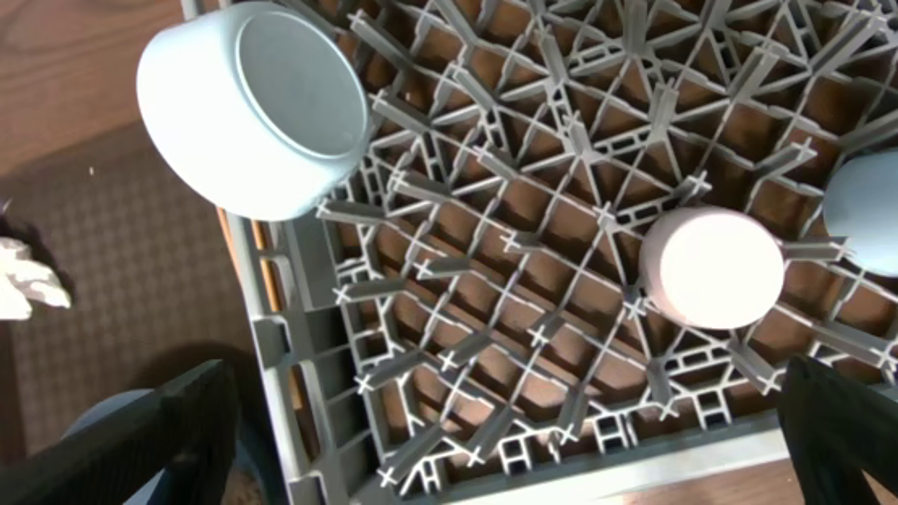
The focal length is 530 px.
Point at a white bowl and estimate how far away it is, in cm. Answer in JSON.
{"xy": [249, 91], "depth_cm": 24.0}
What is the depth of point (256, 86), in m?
0.244
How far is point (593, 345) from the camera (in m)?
0.364
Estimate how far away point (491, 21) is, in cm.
39.5
